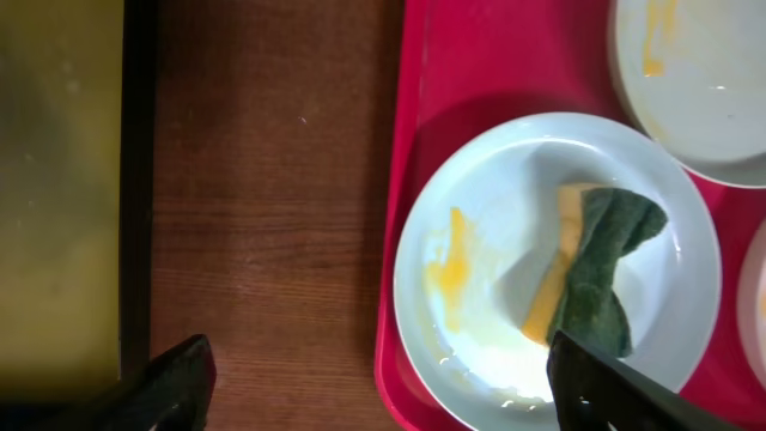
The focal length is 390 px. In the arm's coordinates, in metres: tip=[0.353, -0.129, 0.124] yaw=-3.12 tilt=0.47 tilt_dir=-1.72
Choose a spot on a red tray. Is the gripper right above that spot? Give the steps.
Red tray: at (504, 58)
Where the gripper would land: (362, 276)
Offset right in the image ≈ 0.082 m
Offset up in the image ≈ 0.129 m
Image right, in the arm's axes = (cos(yaw), sin(yaw)) = (cos(-3.12), sin(-3.12)) = (-1.000, -0.022)
Image up, in the arm's axes = (-sin(yaw), cos(yaw)) = (0.022, -1.000)
Move = offset right × image right + offset up × image up = 0.082 × (-1.000, -0.022) + 0.129 × (0.022, -1.000) = (-0.079, -0.131) m
New position = tip + move = (0.353, -0.129) + (-0.079, -0.131) = (0.274, -0.260) m
Distance to move = √((-0.079)² + (-0.131)²) = 0.153 m
Lined up (within 0.02 m)? 0.153 ≥ 0.02, so no
